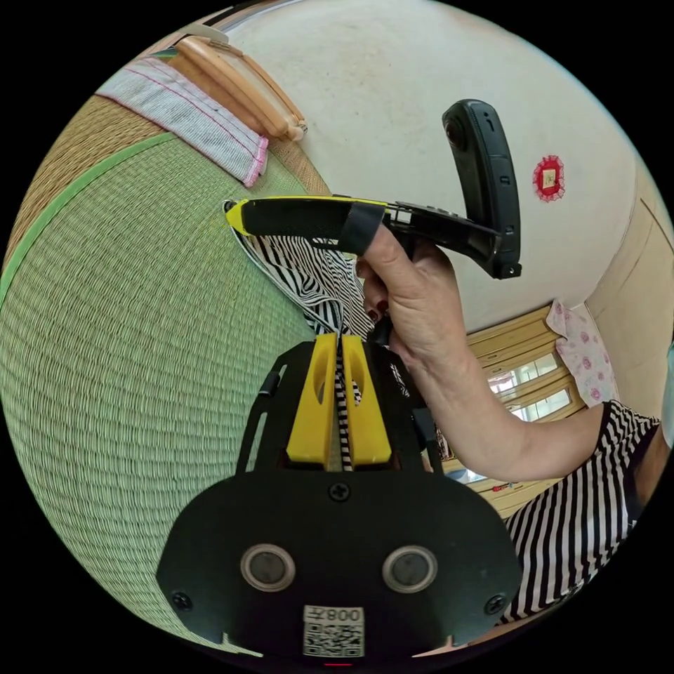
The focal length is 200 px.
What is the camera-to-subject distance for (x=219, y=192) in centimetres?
16.8

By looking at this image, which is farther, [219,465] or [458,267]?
[458,267]

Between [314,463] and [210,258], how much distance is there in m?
0.185

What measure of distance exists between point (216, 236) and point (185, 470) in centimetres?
20.3

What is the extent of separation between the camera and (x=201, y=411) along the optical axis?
113mm

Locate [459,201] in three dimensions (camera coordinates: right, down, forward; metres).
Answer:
(0.586, -0.679, 0.706)

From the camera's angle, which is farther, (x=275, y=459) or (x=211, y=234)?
(x=211, y=234)

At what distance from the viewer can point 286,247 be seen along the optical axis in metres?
0.270

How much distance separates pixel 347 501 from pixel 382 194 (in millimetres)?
979

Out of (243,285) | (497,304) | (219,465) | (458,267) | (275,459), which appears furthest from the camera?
(497,304)

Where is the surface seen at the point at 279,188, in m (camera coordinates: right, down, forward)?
(-0.118, -0.303, 0.311)

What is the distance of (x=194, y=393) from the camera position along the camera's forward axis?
0.368 ft

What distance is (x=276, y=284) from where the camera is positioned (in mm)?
228

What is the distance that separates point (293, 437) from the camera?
0.219 feet

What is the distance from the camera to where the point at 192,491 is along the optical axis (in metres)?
0.082

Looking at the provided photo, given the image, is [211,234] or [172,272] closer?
[172,272]

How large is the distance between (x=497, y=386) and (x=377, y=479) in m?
2.342

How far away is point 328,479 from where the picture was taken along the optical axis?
50 millimetres

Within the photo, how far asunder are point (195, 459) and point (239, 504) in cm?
9.0

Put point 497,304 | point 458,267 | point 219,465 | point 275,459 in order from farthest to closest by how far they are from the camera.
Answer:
point 497,304 → point 458,267 → point 219,465 → point 275,459

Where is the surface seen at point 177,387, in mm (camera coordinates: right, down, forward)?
(-107, 30, 102)

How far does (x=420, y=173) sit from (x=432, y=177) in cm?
6.0

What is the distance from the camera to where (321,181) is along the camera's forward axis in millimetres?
625
